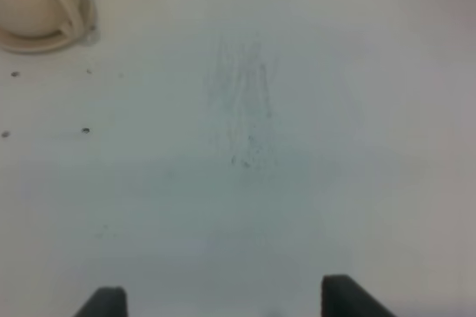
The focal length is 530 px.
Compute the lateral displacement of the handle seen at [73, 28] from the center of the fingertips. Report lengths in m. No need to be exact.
Close to 0.11 metres to the left.

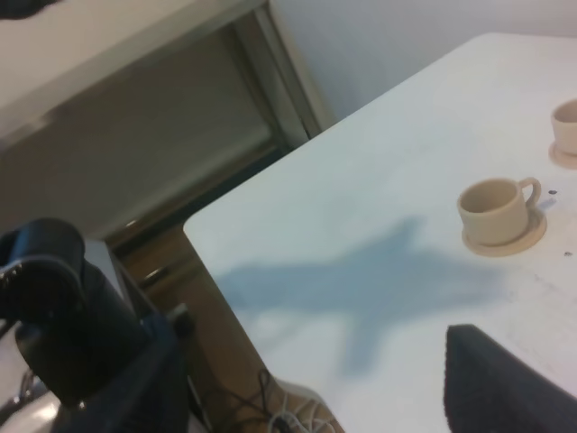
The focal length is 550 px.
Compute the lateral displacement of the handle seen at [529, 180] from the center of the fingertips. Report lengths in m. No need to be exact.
Close to 0.23 metres to the right.

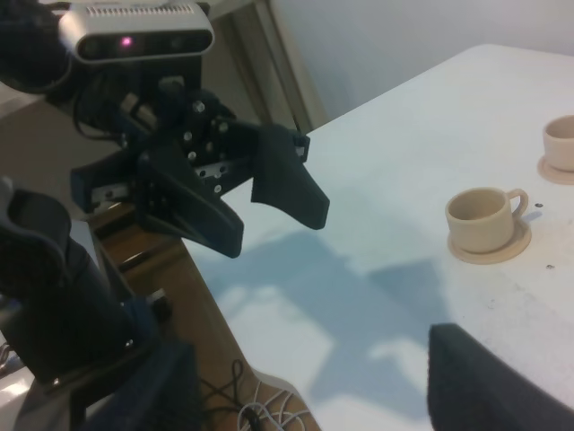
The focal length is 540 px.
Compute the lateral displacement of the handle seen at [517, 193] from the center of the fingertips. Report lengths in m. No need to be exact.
Close to 0.22 metres to the right.

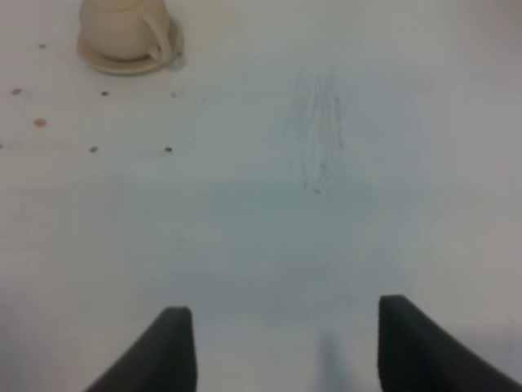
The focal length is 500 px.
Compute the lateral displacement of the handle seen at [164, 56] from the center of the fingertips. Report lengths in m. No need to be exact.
Close to 0.09 metres to the left.

